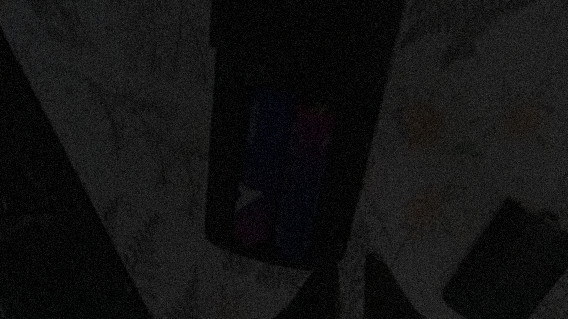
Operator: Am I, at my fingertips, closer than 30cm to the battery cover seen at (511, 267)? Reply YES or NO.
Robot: YES
